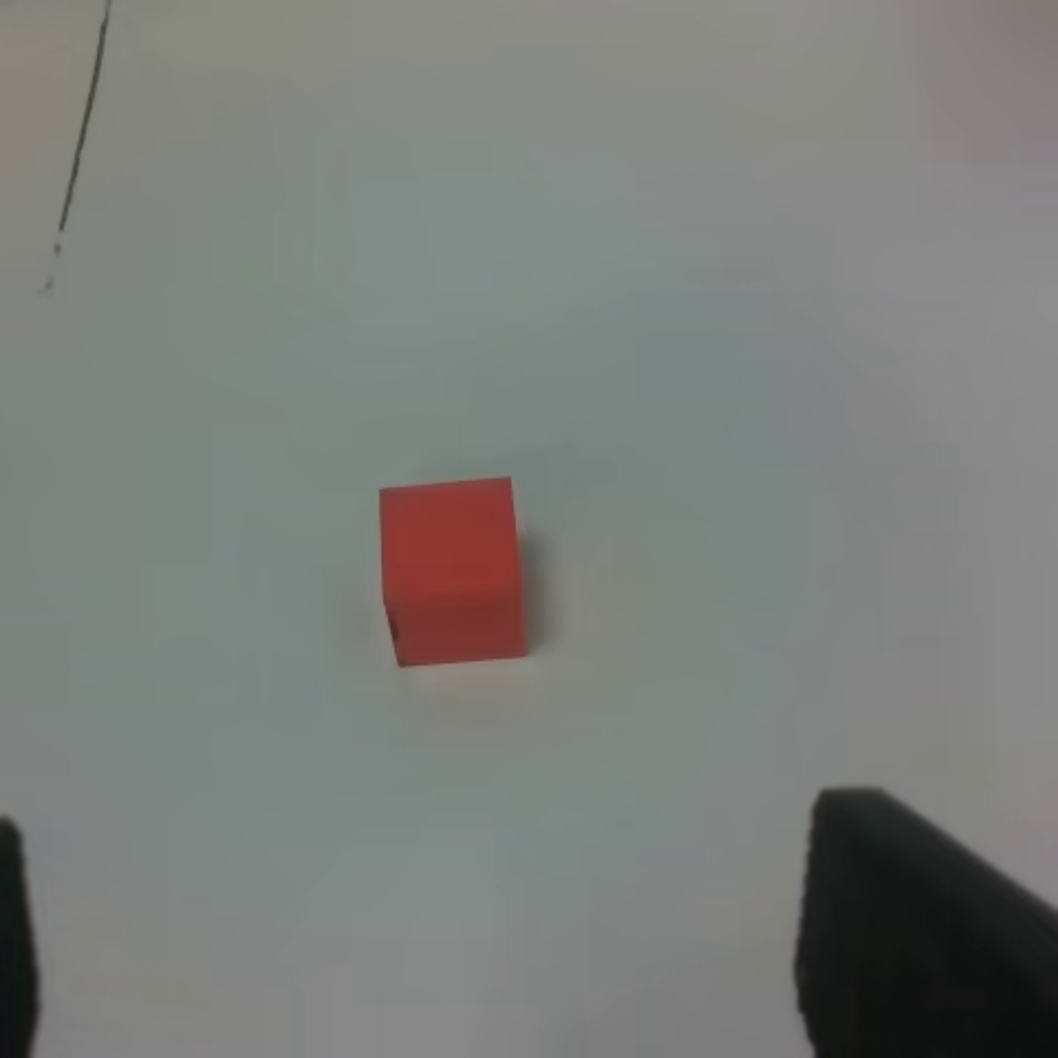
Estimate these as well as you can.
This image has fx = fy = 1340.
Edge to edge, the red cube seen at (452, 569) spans 3.9 cm.
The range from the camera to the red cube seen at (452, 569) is 36.7 cm.
